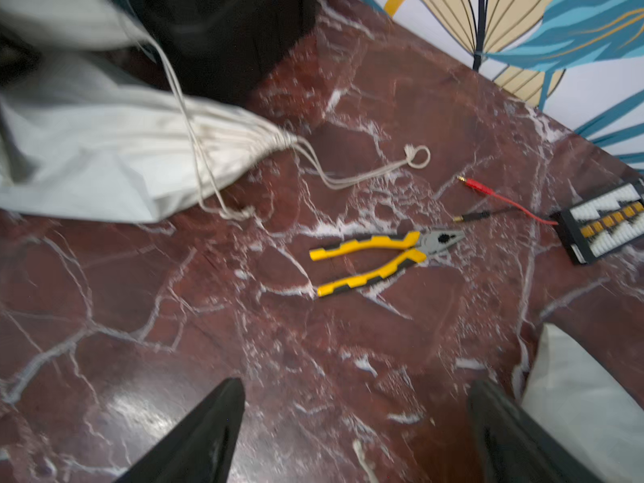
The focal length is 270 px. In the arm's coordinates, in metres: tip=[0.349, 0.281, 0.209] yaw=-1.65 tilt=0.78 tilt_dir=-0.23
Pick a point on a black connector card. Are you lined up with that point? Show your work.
Black connector card: pixel (610, 222)
Going straight down, the gripper lands at: (328, 350)
Gap right in the image ≈ 0.341 m
Gap up in the image ≈ 0.138 m
Image right, in the arm's axes = (cos(yaw), sin(yaw)) = (cos(-1.65), sin(-1.65)) = (-0.079, -0.997)
Image up, in the arm's axes = (-sin(yaw), cos(yaw)) = (0.997, -0.079)
Move = gap right * image right + gap up * image up = 0.341 * (-0.079, -0.997) + 0.138 * (0.997, -0.079) = (0.111, -0.351) m
Goal = tip + move = (0.349, 0.281) + (0.111, -0.351) = (0.460, -0.070) m
Distance to move = sqrt(0.111^2 + (-0.351)^2) = 0.368 m
Lined up (within 0.02 m)? 0.368 >= 0.02, so no
